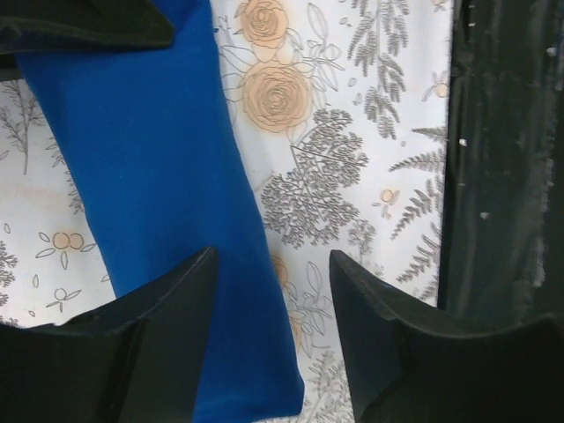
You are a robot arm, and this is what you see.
**Question:** Measure how far the blue fabric at (139,123) is from the gripper's fingertips. No need to be exact.
**Answer:** 8 cm.

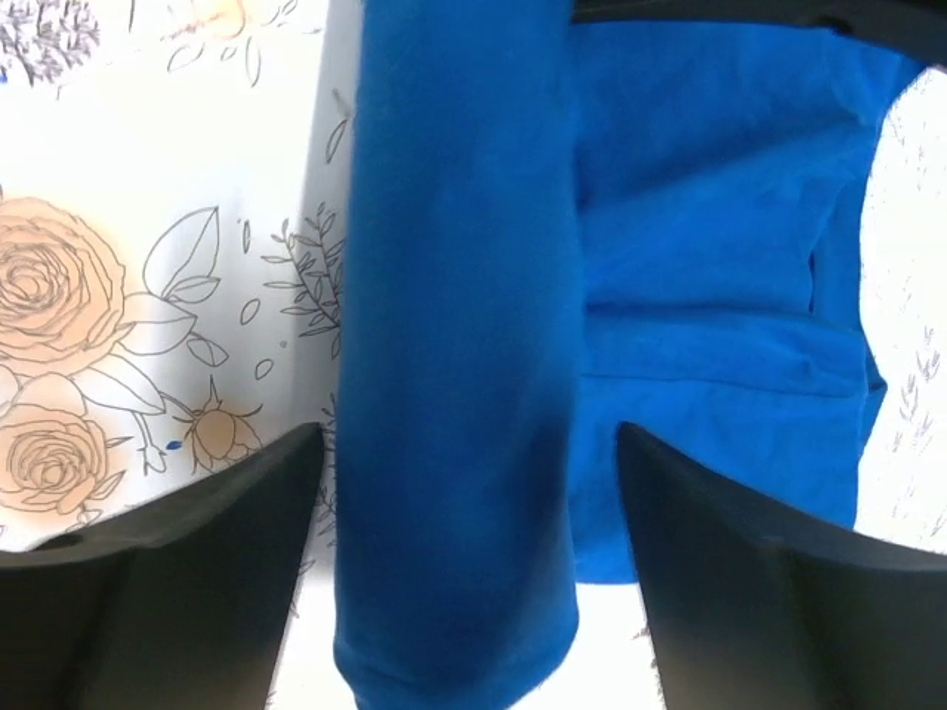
**Question:** Measure how far the blue fabric at (602,222) is from the gripper's fingertips. No need to be exact.
**Answer:** 7 cm.

